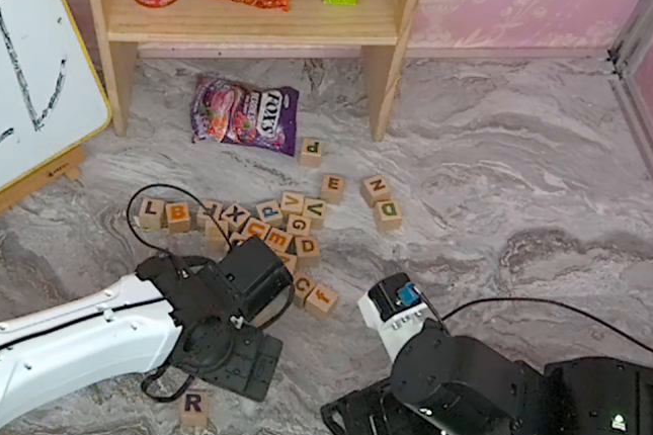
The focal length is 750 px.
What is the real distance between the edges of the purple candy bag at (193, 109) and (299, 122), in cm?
16.4
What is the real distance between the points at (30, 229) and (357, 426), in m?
0.571
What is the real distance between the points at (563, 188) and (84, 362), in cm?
79.5
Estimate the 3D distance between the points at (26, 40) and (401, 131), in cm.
55.9
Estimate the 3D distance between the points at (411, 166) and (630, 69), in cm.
46.9
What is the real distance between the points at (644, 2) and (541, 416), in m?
0.891
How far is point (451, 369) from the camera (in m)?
0.499
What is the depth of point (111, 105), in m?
1.062
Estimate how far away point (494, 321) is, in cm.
94.0
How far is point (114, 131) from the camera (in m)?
1.112
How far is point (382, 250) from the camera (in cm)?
100.7
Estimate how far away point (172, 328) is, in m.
0.577
